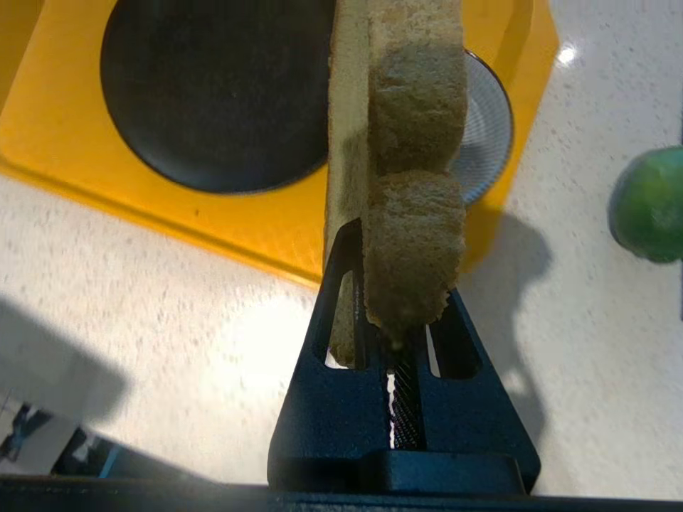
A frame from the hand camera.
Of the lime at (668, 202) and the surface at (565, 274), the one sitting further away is the surface at (565, 274).
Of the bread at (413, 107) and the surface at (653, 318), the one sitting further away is the surface at (653, 318).
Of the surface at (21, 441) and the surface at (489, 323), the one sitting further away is the surface at (21, 441).
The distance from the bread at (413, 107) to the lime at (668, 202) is 326mm.
